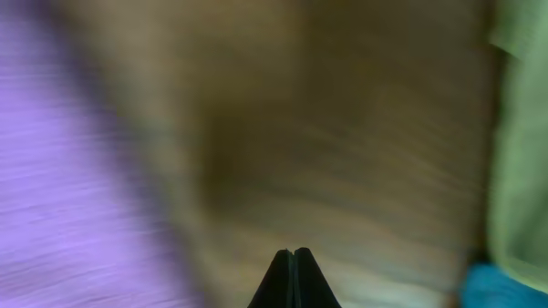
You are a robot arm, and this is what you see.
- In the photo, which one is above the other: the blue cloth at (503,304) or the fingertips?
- In the photo, the fingertips are above the blue cloth at (503,304).
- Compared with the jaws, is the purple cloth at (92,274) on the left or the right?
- Left, I think.
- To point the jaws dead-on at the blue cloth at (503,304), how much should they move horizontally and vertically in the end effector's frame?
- Needs 5.5 inches to the right and 3.7 inches down to point at the blue cloth at (503,304).
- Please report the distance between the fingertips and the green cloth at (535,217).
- About 7.2 inches from the green cloth at (535,217).
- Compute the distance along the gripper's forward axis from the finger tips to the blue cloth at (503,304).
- 2.6 inches along the approach axis.
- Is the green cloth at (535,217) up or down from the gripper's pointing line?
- For pointing at the green cloth at (535,217), the required vertical shift in gripper coordinates is down.
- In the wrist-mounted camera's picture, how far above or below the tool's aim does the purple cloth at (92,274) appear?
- I'd say 0.4 inches down.
